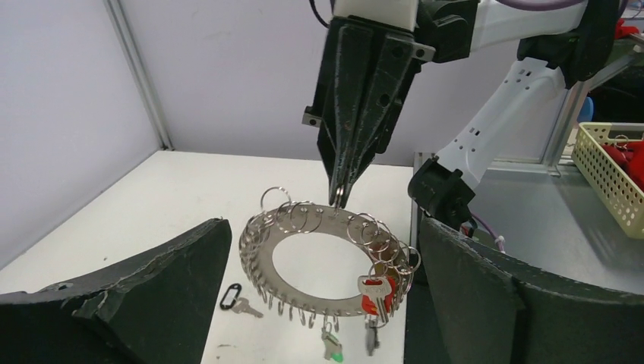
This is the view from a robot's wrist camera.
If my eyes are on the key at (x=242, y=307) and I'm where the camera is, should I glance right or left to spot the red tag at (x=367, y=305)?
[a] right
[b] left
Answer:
a
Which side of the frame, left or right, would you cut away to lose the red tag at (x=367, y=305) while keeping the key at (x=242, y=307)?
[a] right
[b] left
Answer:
a
